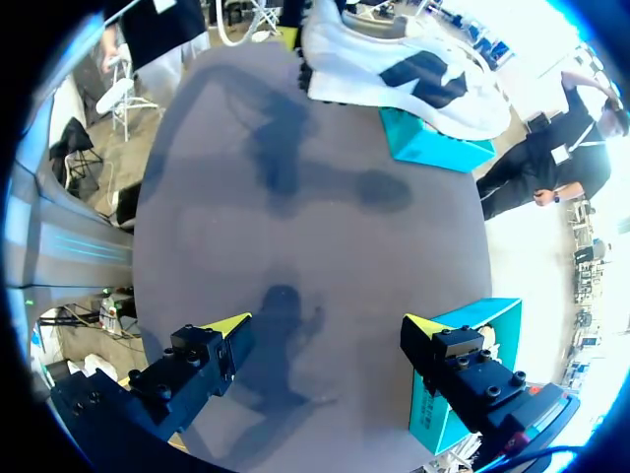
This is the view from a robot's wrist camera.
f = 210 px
1. Would you say the surface at (313, 318) lies more than 71 centimetres from where the camera is?
no
2. Does the camera see the surface at (311, 302) at a greater distance than the surface at (478, 110)?
yes
3. Hey, which is nearer the camera, the surface at (170, 308) or the surface at (405, 310)?
For the surface at (170, 308) versus the surface at (405, 310), closer to the camera is the surface at (170, 308).
4. Which has the larger depth value, the surface at (356, 284) or the surface at (485, 280)?
Between the surface at (356, 284) and the surface at (485, 280), the object deeper in the scene is the surface at (485, 280).
